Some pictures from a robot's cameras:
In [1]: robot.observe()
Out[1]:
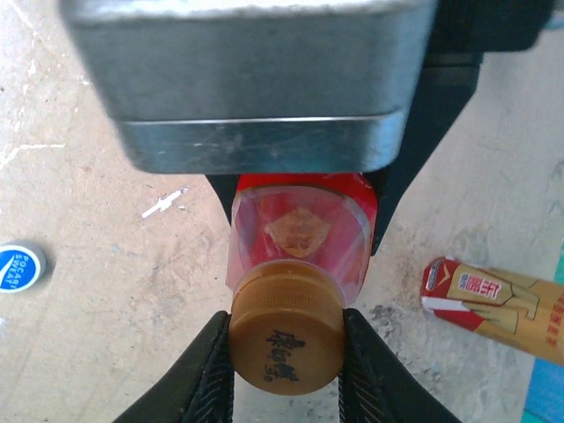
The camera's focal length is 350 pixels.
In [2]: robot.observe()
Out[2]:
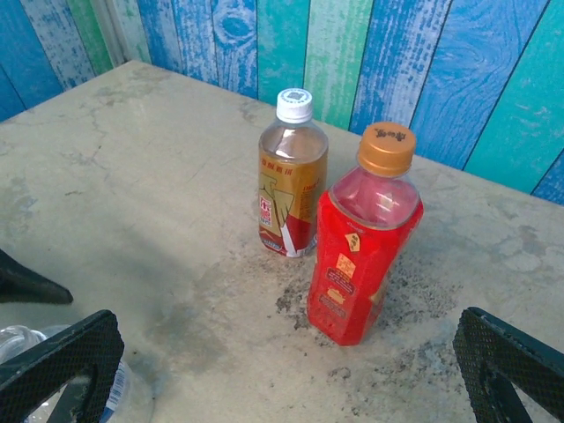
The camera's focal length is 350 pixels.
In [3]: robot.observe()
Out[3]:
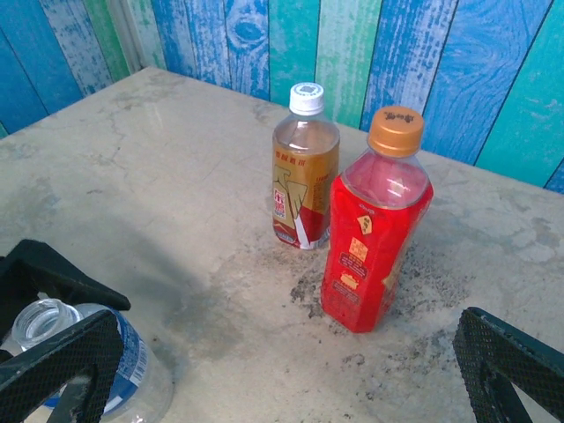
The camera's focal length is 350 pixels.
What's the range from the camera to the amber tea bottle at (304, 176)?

32.8 centimetres

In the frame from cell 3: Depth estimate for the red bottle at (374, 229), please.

23.4 centimetres

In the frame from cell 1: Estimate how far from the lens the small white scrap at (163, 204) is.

25.4 centimetres

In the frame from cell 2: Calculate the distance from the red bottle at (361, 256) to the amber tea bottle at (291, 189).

11.1 centimetres

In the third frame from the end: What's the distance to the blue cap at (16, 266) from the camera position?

20.6 centimetres

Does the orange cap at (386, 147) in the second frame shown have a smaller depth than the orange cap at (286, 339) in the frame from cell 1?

No

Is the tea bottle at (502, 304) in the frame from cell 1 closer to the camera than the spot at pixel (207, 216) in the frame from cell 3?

Yes

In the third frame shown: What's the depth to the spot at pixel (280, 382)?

30.6 centimetres

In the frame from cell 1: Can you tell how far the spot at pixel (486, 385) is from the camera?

44.8 centimetres

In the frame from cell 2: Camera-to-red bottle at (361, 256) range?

23.1 centimetres

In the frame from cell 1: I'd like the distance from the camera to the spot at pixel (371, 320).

35.2 centimetres

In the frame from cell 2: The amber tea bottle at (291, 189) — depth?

32.1 centimetres

